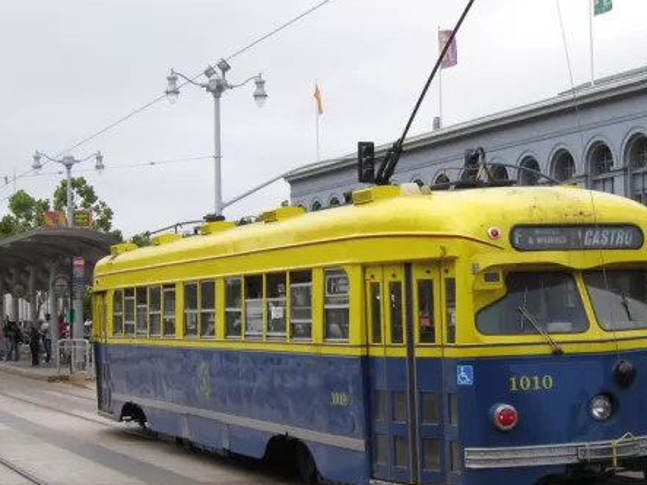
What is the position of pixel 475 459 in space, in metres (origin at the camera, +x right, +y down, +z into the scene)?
(1.32, 1.89, 10.96)

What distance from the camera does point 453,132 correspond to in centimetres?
7089

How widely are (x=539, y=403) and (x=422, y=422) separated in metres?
1.18

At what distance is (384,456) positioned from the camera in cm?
1215

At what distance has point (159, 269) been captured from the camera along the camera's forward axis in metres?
19.5

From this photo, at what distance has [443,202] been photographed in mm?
11763

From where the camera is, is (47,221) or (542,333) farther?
(47,221)

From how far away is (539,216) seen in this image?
11.6 m

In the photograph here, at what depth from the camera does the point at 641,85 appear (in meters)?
57.9

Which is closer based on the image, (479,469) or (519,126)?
(479,469)

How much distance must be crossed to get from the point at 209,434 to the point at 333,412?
453 centimetres

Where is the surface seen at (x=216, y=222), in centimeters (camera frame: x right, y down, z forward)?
(-150, -28, 1838)

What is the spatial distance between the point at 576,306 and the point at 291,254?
3.88 m

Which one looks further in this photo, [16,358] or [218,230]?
[16,358]

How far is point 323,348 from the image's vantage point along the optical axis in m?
13.3

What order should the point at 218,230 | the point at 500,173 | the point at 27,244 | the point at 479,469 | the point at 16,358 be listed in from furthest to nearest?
the point at 16,358
the point at 27,244
the point at 218,230
the point at 500,173
the point at 479,469

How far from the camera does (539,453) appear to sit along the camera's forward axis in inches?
431

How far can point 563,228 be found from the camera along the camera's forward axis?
11.6 m

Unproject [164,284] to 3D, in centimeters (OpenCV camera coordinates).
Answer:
(-234, 62, 1923)

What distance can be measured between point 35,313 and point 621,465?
40590 millimetres

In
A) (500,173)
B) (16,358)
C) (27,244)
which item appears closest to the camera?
(500,173)

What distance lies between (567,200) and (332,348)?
2.95 meters

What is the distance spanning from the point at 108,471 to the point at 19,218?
63996 mm
